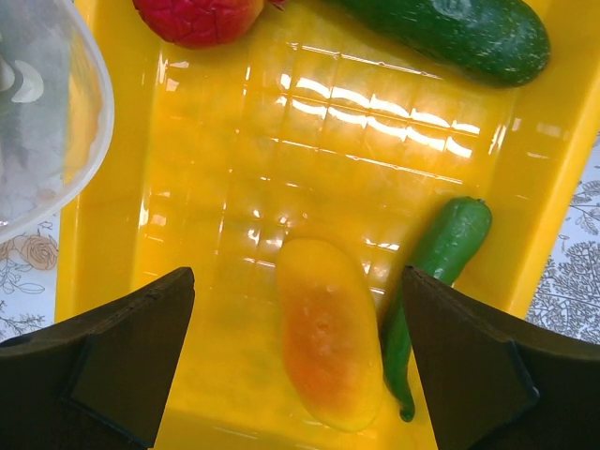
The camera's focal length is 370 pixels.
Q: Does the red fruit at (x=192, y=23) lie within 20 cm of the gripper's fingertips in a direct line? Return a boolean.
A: true
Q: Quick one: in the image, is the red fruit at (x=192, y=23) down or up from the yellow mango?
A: up
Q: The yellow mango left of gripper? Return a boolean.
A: false
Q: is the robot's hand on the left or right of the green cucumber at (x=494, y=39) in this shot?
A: left
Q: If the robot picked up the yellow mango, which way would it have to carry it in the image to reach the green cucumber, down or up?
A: up
